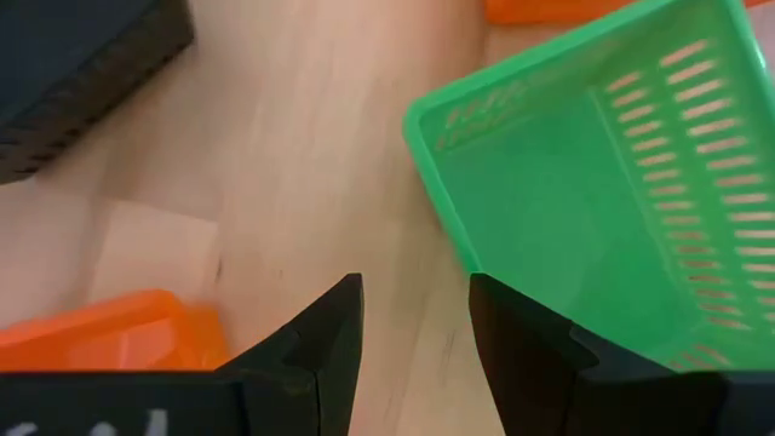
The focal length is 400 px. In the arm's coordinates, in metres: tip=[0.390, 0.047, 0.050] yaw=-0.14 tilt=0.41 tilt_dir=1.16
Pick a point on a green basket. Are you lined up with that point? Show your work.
Green basket: at (607, 207)
Where the gripper would land: (395, 269)
Offset right in the picture ≈ 0.096 m
Offset up in the picture ≈ 0.027 m
Picture right, in the arm's axes = (cos(yaw), sin(yaw)) = (cos(-0.14), sin(-0.14)) = (0.990, -0.140)
Picture up, in the arm's axes = (-sin(yaw), cos(yaw)) = (0.140, 0.990)
Move = offset right × picture right + offset up × picture up = 0.096 × (0.990, -0.140) + 0.027 × (0.140, 0.990) = (0.099, 0.013) m
New position = tip + move = (0.390, 0.047) + (0.099, 0.013) = (0.489, 0.060) m
Distance to move = √(0.099² + 0.013²) = 0.100 m
Lined up (within 0.02 m)? 0.100 ≥ 0.02, so no
